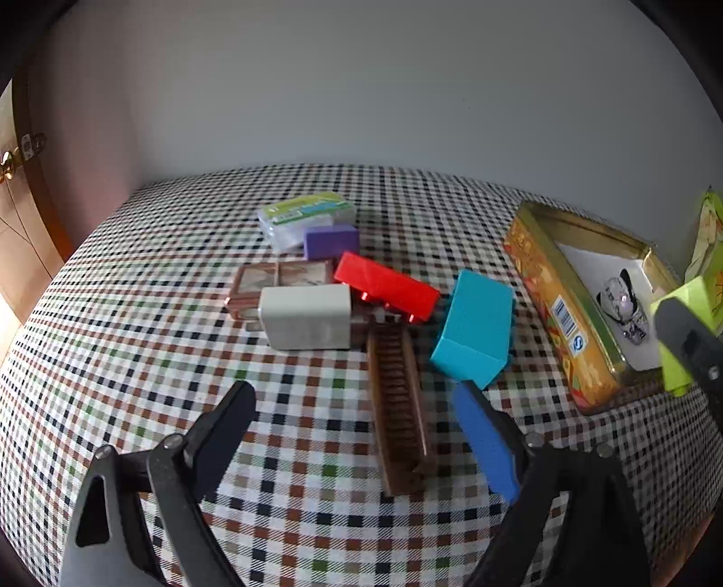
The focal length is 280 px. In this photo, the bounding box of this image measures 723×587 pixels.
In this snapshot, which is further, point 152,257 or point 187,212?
point 187,212

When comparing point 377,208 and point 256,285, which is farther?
point 377,208

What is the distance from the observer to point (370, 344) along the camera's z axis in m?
0.150

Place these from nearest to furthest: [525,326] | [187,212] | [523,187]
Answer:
[525,326]
[187,212]
[523,187]

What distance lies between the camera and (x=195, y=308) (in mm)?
182

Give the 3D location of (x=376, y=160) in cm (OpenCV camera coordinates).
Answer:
(3.3, -21.7, 36.9)

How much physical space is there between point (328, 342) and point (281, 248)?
0.103 meters

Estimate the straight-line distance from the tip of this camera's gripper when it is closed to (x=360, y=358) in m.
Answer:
0.031

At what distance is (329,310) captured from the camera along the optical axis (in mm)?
139

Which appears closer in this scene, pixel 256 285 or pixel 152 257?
pixel 256 285

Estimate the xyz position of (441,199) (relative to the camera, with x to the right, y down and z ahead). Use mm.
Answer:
(108, -134, 312)

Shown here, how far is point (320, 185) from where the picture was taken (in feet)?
1.055

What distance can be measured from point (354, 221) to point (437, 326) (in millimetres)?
121

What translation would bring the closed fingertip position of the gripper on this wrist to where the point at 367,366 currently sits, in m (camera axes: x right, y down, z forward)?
(0.008, -0.001, 0.027)

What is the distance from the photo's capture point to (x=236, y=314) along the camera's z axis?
168mm

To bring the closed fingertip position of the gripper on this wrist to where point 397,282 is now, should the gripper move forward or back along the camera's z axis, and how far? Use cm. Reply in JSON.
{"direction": "forward", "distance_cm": 2.8}

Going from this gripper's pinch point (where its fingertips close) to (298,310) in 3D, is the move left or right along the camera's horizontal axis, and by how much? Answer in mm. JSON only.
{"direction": "left", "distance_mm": 28}

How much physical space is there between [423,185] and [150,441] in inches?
15.17

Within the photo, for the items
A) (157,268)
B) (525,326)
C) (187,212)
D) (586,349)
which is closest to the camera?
(586,349)

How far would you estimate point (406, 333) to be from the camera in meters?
0.157

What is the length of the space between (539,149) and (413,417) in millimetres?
448

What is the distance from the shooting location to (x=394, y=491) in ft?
0.328

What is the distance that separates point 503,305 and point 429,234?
4.94 inches

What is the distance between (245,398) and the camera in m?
0.094

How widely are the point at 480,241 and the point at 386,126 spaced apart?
219mm

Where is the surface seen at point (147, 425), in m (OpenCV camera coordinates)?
(-0.123, 0.070, 0.120)

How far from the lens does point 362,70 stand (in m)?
0.267
